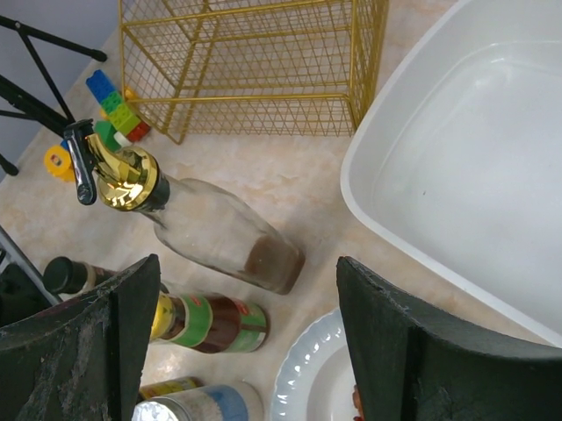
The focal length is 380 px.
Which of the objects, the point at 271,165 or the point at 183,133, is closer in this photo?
the point at 271,165

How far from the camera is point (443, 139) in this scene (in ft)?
1.359

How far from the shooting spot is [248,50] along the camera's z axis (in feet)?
1.780

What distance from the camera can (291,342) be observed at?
397mm

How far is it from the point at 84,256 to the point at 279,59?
388mm

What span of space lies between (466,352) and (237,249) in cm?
22.5

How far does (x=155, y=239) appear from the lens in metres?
0.491

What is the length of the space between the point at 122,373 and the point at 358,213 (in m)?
0.260

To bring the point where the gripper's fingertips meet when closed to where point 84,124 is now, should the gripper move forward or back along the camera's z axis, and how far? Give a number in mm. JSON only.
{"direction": "forward", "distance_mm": 19}

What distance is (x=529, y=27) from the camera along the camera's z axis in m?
0.382

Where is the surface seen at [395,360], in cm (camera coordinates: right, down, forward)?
(2.7, 3.5, 9.0)

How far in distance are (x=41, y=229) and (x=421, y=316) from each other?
62.2 cm

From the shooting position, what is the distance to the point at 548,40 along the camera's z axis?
1.260 ft

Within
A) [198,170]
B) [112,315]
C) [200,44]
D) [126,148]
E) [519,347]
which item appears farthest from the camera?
[200,44]

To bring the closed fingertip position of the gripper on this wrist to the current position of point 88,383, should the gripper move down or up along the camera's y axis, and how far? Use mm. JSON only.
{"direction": "down", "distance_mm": 18}

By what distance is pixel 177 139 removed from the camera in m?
0.533

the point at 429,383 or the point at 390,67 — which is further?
the point at 390,67

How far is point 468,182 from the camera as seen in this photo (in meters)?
0.392

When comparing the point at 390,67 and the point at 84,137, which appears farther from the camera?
the point at 390,67

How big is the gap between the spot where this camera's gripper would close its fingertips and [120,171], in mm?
89

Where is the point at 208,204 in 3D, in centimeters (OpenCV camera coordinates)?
(-4.8, -0.4, 24.6)

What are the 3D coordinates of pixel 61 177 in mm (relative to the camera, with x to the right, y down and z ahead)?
(-335, -50, 555)

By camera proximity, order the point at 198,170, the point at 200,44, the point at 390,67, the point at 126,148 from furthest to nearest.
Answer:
the point at 200,44, the point at 198,170, the point at 390,67, the point at 126,148

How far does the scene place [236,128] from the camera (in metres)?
0.506

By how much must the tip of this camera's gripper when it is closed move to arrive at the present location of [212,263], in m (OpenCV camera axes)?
(-0.035, 0.016, 0.118)

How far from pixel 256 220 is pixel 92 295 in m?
0.201

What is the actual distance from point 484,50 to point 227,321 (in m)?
0.383
